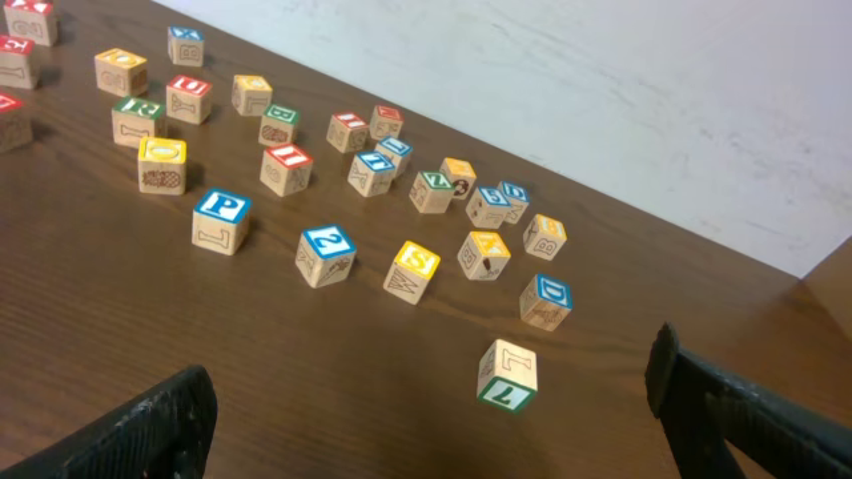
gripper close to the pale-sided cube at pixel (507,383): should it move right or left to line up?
right

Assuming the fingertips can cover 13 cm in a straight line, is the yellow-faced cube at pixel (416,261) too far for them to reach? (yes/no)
yes

